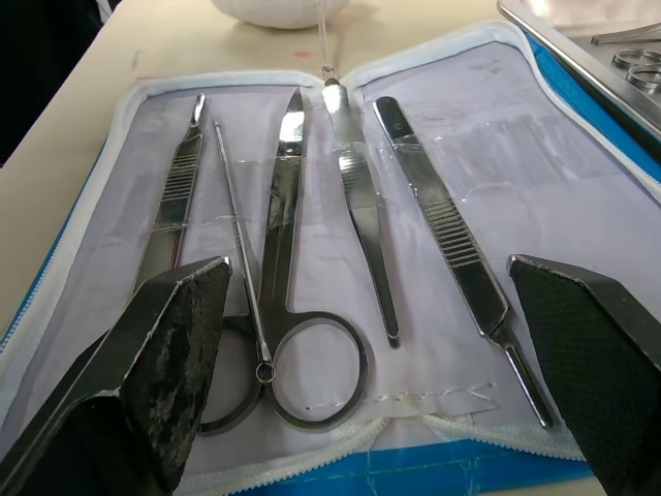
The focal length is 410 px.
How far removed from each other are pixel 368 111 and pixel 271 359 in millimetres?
103

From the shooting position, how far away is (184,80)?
0.580 ft

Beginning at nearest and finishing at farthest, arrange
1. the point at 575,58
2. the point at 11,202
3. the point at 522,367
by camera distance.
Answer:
1. the point at 522,367
2. the point at 11,202
3. the point at 575,58

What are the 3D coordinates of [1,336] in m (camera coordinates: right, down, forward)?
(-0.085, 0.024, 0.102)

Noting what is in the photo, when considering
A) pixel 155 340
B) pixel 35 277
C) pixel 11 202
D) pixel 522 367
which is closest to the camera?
pixel 155 340

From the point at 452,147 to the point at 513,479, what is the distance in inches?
3.87

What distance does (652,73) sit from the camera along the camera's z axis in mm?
171

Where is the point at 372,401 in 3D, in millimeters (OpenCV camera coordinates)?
(9, 33, 83)

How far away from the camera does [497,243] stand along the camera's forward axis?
0.107 metres

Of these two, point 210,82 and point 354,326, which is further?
point 210,82

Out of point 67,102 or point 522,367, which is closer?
point 522,367

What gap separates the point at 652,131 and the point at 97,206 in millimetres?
186

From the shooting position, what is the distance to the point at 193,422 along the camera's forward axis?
0.244ft

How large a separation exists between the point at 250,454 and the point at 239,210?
0.069 metres

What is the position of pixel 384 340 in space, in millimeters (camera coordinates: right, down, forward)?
(12, 22, 92)

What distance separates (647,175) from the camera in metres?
0.118

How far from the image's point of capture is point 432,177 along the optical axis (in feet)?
0.415

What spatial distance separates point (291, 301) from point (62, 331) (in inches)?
2.32

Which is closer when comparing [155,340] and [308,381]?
[155,340]

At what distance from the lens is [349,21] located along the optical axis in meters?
0.237

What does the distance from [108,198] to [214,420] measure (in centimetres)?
8.8

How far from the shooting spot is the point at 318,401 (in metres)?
0.085

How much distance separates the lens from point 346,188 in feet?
0.410
